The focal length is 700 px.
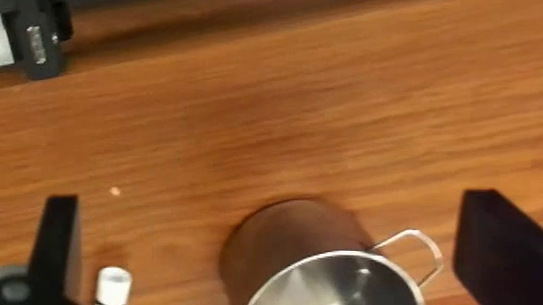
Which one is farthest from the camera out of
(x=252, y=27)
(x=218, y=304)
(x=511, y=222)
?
(x=218, y=304)

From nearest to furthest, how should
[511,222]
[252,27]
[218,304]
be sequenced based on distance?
[511,222] < [252,27] < [218,304]

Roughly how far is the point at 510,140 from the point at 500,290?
0.287m

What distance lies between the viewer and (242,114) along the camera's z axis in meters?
0.385

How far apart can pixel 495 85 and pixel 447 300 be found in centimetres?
14.1

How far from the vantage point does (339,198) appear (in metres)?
0.418

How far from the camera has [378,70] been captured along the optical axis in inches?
15.41

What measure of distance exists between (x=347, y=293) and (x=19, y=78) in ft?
0.752

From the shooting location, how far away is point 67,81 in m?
0.357

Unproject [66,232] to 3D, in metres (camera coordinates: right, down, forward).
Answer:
(-0.040, 0.016, 0.133)

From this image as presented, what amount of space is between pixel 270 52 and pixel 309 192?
88 mm

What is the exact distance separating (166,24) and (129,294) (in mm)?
163

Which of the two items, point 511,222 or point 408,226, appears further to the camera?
point 408,226

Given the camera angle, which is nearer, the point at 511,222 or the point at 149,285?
the point at 511,222

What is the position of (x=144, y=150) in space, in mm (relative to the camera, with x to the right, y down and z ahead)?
(-71, -1, 382)

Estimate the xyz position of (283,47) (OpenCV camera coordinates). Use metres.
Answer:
(0.006, -0.056, 0.375)

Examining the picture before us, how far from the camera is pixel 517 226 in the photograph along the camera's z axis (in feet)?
0.495

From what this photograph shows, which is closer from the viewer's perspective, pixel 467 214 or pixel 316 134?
pixel 467 214

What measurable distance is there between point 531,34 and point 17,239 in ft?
1.002

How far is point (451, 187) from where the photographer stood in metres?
0.431

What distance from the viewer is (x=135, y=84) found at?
1.199 ft

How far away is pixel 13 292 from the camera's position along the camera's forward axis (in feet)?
0.355

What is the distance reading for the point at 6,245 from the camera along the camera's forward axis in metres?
0.386
